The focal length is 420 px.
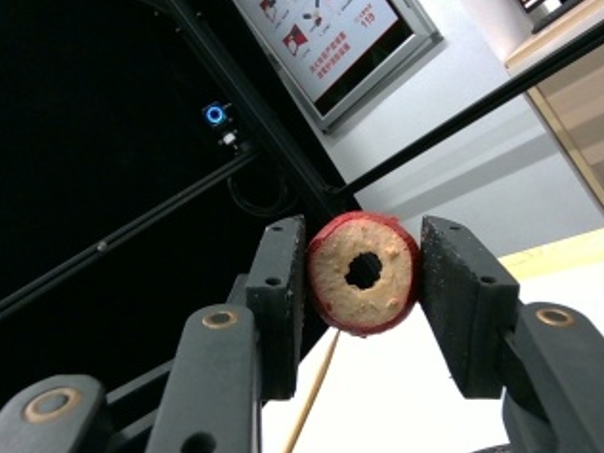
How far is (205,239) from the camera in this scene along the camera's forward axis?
147.7 centimetres

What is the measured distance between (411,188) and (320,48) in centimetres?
68.2

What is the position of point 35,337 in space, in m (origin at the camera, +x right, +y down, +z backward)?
(-0.704, 0.294, -1.144)

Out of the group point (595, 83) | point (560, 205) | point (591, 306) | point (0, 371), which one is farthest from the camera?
point (560, 205)

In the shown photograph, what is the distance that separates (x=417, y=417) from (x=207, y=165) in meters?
1.349

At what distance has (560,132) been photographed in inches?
51.85

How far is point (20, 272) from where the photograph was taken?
116.5 cm

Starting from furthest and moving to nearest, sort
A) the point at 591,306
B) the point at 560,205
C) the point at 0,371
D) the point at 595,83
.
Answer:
the point at 560,205 > the point at 595,83 > the point at 0,371 > the point at 591,306

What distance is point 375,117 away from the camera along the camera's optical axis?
1.657 metres

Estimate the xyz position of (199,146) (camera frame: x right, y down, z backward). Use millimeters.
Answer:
(-372, -295, -1550)

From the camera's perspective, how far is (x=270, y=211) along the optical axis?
1.634 meters

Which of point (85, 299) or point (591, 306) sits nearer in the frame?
point (591, 306)

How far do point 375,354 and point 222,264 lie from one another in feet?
3.548

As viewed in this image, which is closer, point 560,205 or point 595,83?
point 595,83

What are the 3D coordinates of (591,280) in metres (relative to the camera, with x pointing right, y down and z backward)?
(0.234, 0.043, -0.319)

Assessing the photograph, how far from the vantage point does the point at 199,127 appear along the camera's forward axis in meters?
1.557

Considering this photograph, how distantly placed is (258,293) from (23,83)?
1.535m

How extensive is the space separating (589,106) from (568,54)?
48.3 cm

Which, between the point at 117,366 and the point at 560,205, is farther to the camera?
the point at 560,205

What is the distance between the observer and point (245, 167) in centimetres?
163.6

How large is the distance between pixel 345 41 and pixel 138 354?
1314 millimetres

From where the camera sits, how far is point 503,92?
1016 mm

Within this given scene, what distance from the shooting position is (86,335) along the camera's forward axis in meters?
1.210
